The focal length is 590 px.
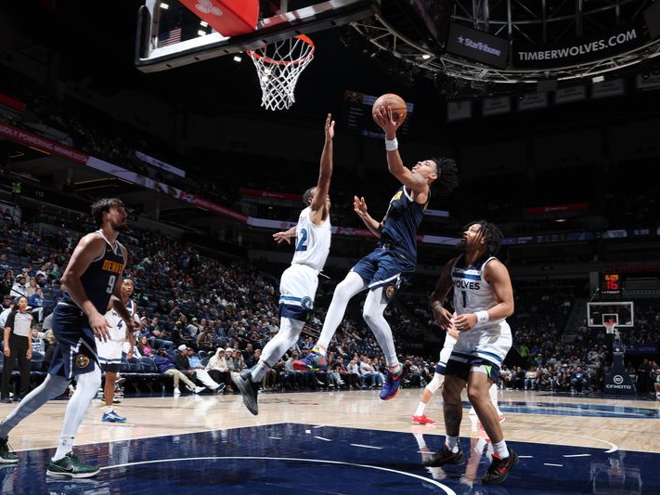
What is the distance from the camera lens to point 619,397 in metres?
18.4

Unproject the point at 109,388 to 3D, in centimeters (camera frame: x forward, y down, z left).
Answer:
(766, 182, 284)

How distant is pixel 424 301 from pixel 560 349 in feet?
29.8

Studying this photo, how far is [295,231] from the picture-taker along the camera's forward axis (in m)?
5.49

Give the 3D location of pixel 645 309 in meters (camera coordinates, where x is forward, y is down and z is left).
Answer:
(31.18, 3.33, -16.89)

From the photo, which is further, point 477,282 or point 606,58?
point 606,58

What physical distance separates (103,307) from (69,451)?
3.48ft

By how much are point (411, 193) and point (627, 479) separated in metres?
2.89

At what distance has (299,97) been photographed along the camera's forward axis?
33800 mm

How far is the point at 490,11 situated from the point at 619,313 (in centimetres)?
1329

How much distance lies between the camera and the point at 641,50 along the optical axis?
45.9ft

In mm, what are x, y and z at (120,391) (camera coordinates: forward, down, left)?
(11518, 2787, 4058)

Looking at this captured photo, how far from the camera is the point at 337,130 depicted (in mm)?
33187

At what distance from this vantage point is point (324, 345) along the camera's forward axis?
4979mm

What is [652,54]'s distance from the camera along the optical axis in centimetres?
1397

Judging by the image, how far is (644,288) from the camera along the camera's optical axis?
108 ft

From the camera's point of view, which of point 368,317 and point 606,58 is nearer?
point 368,317

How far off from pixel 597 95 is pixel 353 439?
21.5 m

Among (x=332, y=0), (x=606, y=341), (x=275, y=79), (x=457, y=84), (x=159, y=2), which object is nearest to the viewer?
(x=332, y=0)

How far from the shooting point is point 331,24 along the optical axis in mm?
5446

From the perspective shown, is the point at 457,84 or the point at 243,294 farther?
the point at 243,294

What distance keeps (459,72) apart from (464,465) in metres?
12.7

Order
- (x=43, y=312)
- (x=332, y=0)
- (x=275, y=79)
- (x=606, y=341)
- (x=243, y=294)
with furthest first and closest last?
(x=606, y=341) > (x=243, y=294) > (x=43, y=312) > (x=275, y=79) > (x=332, y=0)
